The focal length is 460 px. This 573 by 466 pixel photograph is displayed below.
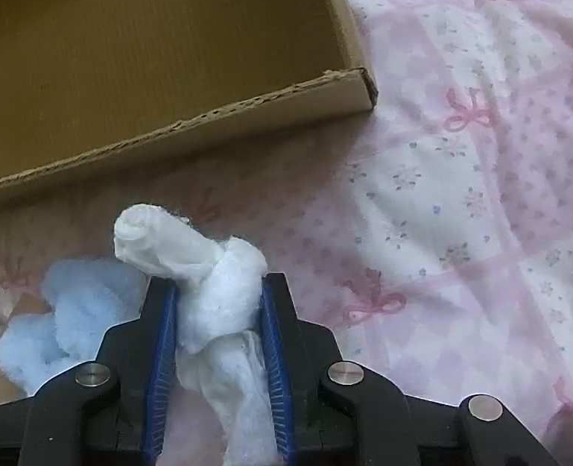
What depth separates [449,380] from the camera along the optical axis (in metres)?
0.152

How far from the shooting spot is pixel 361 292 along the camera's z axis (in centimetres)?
17.4

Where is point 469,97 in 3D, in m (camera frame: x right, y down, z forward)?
(0.080, -0.055, 0.180)

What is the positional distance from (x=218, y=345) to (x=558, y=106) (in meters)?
0.165

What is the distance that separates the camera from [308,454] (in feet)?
0.223

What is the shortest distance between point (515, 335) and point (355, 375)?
0.108m

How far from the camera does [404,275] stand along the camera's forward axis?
171 mm

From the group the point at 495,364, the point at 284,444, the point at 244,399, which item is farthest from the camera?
the point at 495,364

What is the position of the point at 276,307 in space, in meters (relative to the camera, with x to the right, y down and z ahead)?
(-0.002, 0.017, 0.102)

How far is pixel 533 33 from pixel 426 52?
0.054 m

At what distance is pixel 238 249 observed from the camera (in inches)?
4.77

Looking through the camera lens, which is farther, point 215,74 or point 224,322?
point 215,74

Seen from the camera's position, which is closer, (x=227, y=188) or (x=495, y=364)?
(x=495, y=364)

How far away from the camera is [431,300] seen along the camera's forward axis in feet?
0.549

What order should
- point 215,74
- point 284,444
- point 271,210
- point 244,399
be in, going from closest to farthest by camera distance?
1. point 284,444
2. point 244,399
3. point 271,210
4. point 215,74

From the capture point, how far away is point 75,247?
0.229m

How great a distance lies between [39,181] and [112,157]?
39 millimetres

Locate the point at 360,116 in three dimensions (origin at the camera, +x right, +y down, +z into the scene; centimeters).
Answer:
(3.3, -5.0, 19.6)

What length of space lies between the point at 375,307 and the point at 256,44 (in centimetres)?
13.4

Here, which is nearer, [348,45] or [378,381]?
[378,381]

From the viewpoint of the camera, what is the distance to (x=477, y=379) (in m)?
0.150

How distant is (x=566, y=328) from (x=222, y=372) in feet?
0.429

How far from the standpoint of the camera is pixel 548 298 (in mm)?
159
